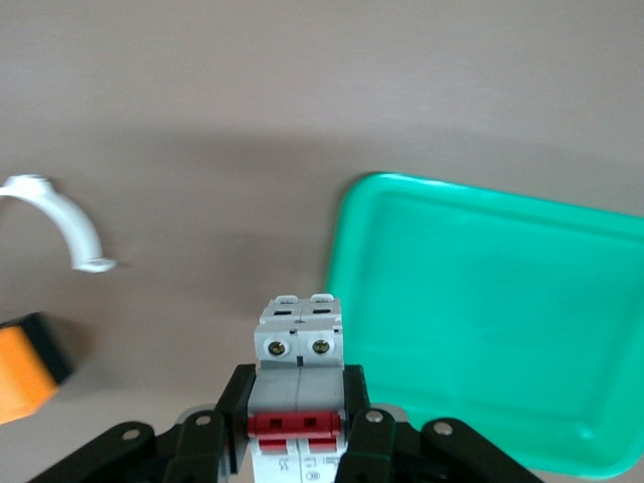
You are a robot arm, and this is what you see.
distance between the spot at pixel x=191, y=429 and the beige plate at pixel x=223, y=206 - no beige plate in view
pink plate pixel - no pink plate visible
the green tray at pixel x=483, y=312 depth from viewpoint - 15 inches
